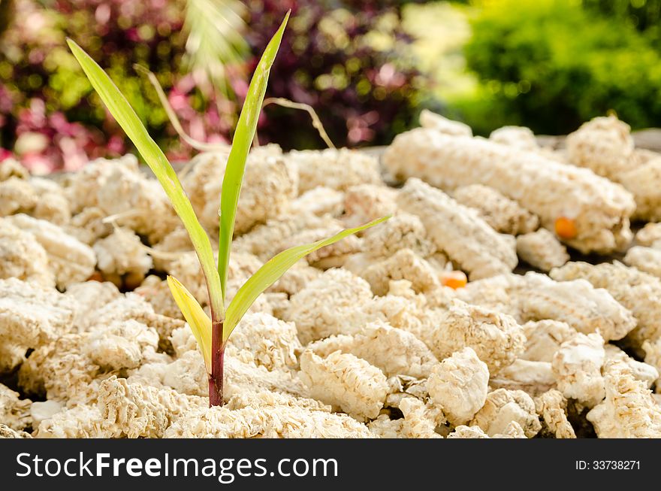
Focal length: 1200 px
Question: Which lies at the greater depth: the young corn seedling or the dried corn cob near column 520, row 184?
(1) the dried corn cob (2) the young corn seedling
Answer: (1)

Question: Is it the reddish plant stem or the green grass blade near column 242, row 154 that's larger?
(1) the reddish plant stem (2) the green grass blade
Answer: (2)

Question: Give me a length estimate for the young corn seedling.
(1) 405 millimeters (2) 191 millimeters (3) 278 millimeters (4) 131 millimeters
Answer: (4)

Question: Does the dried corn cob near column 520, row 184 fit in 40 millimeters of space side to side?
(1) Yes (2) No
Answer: (1)

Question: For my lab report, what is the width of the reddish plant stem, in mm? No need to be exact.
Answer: 4 millimeters

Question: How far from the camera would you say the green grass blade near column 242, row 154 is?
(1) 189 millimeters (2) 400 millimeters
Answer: (2)

